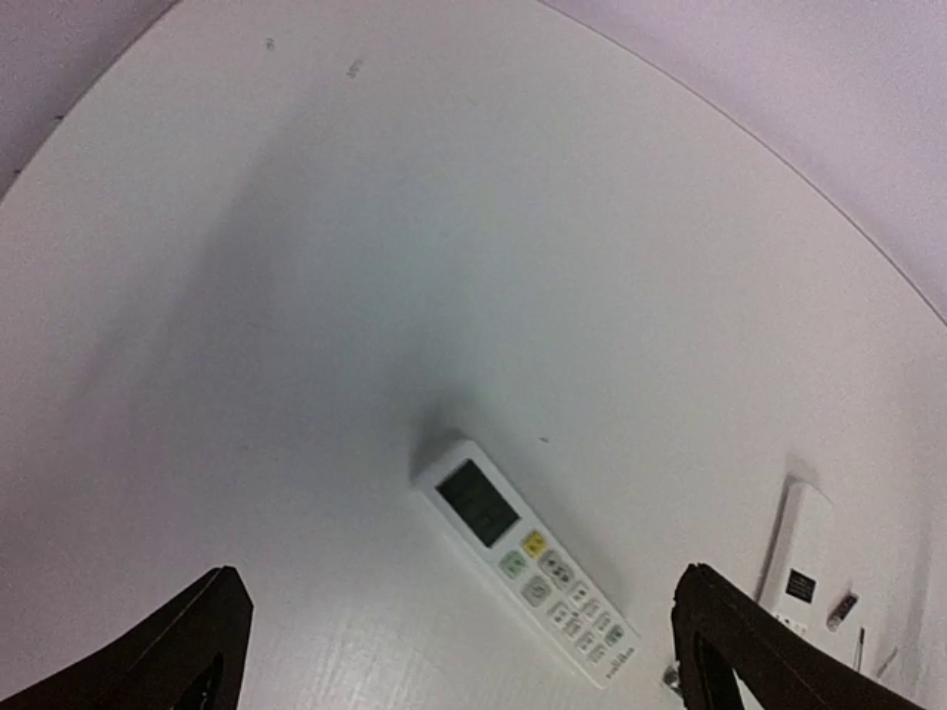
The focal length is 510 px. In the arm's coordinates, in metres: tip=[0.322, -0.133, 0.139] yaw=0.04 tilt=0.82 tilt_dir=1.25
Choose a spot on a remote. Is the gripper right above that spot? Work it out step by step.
Remote: pixel (548, 585)
Spot straight below the gripper: (354, 547)
Offset right in the picture ≈ 0.086 m
Offset up in the picture ≈ -0.018 m
Picture right, in the arm's axes = (cos(yaw), sin(yaw)) = (cos(0.04), sin(0.04)) = (0.999, 0.040)
Picture up, in the arm's axes = (-sin(yaw), cos(yaw)) = (-0.040, 0.999)
Move = offset right × picture right + offset up × picture up = 0.086 × (0.999, 0.040) + (-0.018) × (-0.040, 0.999) = (0.087, -0.015) m
New position = tip + move = (0.322, -0.133) + (0.087, -0.015) = (0.409, -0.148) m
Distance to move = √(0.087² + (-0.015)²) = 0.088 m
Lined up (within 0.02 m)? 0.088 ≥ 0.02, so no
